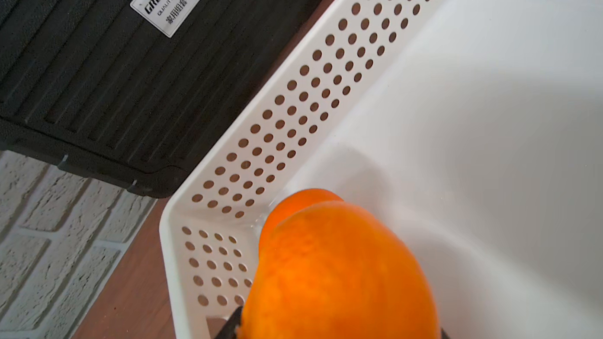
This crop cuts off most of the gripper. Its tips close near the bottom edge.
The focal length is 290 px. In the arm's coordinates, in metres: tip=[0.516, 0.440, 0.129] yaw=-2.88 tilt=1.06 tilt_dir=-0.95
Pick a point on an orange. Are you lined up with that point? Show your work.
Orange: at (301, 334)
Spot straight below the gripper: (333, 321)
Error right in the picture ≈ 0.011 m (measured in the arm's xy plane; from this camera angle, the point appears left of the landing spot)
Error up in the picture ≈ -0.002 m
Picture right, in the arm's axes = (cos(yaw), sin(yaw)) = (cos(-2.88), sin(-2.88)) = (-0.966, -0.259)
Picture up, in the arm's axes = (-sin(yaw), cos(yaw)) = (0.259, -0.966)
Move = error right · picture right + error up · picture up = 0.011 · (-0.966, -0.259) + (-0.002) · (0.259, -0.966) = (-0.011, -0.001) m
Goal = tip + move = (0.516, 0.440) + (-0.011, -0.001) = (0.505, 0.439) m
Distance to move = √((-0.011)² + (-0.001)²) = 0.011 m
Lined up (within 0.02 m)? 0.011 < 0.02, so yes
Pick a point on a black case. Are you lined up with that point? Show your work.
Black case: at (62, 81)
Spot straight below the gripper: (333, 321)
Error right in the picture ≈ -0.248 m
Error up in the picture ≈ 0.170 m
Picture right, in the arm's axes = (cos(yaw), sin(yaw)) = (cos(-2.88), sin(-2.88)) = (-0.966, -0.259)
Picture up, in the arm's axes = (-sin(yaw), cos(yaw)) = (0.259, -0.966)
Move = error right · picture right + error up · picture up = -0.248 · (-0.966, -0.259) + 0.170 · (0.259, -0.966) = (0.284, -0.100) m
Goal = tip + move = (0.516, 0.440) + (0.284, -0.100) = (0.800, 0.340) m
Distance to move = √(0.284² + (-0.100)²) = 0.301 m
Lined up (within 0.02 m)? 0.301 ≥ 0.02, so no
